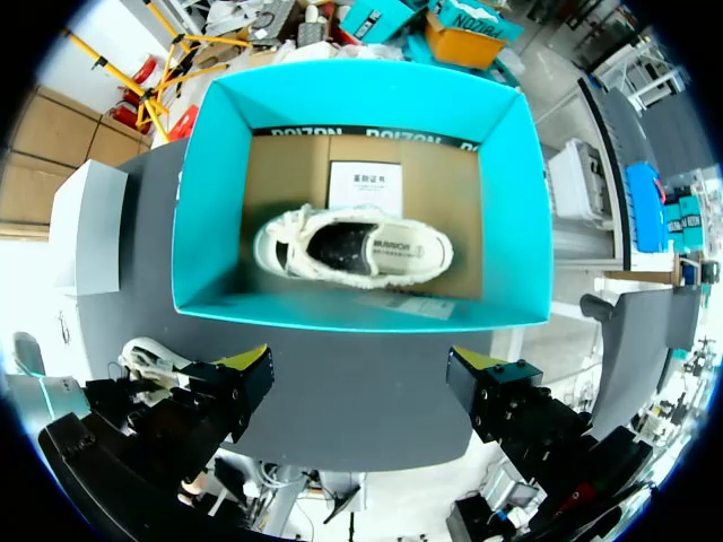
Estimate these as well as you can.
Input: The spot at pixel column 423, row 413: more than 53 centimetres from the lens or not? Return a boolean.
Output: false
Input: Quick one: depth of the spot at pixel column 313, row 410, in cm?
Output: Around 35.2 centimetres.
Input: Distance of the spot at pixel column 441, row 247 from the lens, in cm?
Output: It's 30.0 centimetres away.
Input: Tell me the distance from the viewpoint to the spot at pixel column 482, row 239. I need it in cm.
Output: Approximately 34.3 centimetres.
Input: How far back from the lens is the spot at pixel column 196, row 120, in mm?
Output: The depth is 188 millimetres.
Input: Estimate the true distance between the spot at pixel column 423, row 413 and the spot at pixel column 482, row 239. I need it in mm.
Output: It comes to 313 millimetres.
